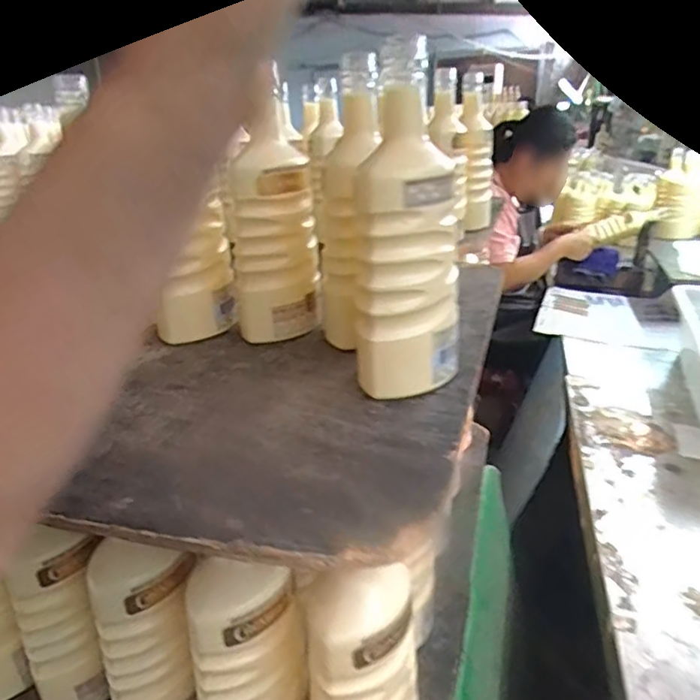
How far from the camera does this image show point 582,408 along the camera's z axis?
102.4 cm

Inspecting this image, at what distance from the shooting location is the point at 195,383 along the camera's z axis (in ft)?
1.622

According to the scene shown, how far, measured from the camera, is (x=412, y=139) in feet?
1.338

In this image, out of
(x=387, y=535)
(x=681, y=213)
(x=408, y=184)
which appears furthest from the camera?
(x=681, y=213)

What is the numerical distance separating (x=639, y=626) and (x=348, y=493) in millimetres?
425

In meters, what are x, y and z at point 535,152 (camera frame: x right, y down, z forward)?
(0.498, -0.530, 1.558)

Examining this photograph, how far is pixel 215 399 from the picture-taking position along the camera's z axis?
0.471 metres

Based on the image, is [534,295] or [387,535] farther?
[534,295]

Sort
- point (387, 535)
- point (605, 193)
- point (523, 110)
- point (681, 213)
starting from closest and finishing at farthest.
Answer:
1. point (387, 535)
2. point (523, 110)
3. point (681, 213)
4. point (605, 193)

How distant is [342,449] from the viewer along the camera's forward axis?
39.4 cm

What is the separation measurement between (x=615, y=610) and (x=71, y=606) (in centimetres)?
52.5

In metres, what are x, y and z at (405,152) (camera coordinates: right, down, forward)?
(0.038, -0.137, 0.402)

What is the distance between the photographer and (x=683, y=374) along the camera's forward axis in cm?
114.5

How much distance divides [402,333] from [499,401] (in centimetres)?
135.4

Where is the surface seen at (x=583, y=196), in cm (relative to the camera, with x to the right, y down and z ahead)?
(90.9, -59.7, 225.2)

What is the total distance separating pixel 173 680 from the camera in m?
0.464

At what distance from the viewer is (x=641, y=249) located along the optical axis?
5.441 ft

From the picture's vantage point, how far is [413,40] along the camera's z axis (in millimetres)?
962

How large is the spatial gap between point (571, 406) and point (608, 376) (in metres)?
0.243

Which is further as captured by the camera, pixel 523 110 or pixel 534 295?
pixel 534 295

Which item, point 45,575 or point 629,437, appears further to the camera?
point 629,437

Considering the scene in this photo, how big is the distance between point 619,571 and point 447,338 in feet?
1.311

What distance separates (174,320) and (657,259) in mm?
1489
